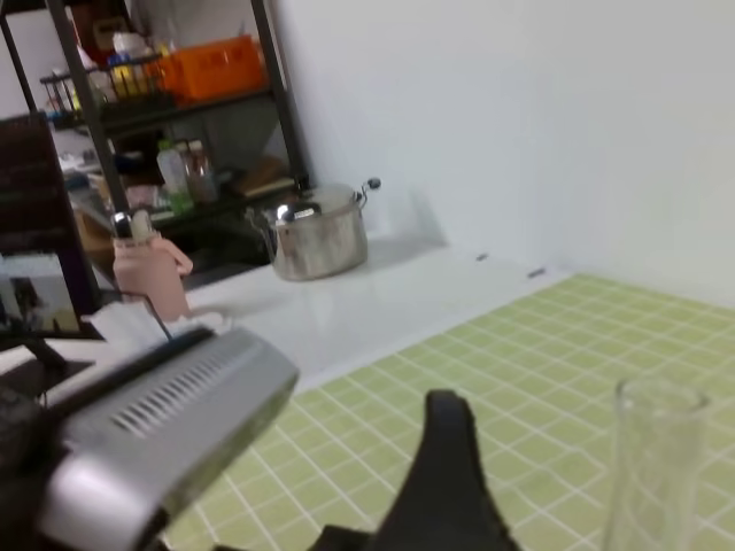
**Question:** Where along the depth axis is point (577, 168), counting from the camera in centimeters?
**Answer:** 104.5cm.

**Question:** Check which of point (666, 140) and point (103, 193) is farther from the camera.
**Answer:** Point (103, 193).

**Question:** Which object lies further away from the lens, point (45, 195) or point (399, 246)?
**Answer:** Point (399, 246).

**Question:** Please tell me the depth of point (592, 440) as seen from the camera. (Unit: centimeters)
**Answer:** 66.8cm.

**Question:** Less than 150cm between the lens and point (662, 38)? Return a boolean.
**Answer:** True

